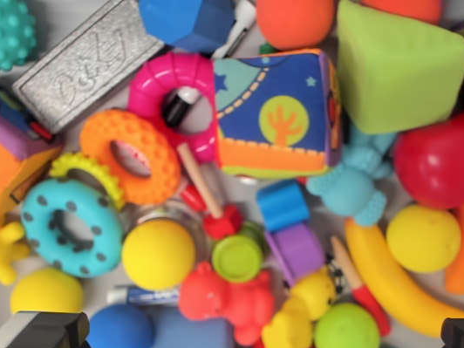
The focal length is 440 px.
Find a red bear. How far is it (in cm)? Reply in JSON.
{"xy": [225, 301], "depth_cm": 40.5}
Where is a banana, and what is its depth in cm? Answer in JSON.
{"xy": [395, 283], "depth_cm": 41.0}
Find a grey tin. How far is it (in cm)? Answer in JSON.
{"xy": [85, 63], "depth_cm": 36.6}
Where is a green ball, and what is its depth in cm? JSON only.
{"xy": [346, 336], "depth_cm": 40.6}
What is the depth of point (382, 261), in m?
0.405
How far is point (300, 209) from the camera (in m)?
0.396
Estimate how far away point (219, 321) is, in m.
0.434
